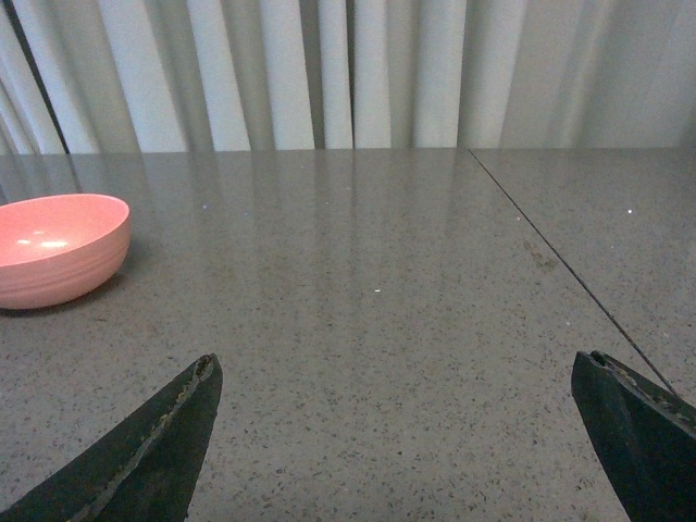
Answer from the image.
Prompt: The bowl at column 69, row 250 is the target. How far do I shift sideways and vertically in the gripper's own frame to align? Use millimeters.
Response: It's 201 millimeters to the left and 69 millimeters down.

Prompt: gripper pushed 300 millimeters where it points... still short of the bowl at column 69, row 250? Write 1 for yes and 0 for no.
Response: 0

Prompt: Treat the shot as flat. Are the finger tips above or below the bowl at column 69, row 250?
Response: The finger tips appear below the bowl at column 69, row 250 in the shot.

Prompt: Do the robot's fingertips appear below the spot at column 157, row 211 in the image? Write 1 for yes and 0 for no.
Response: 1.

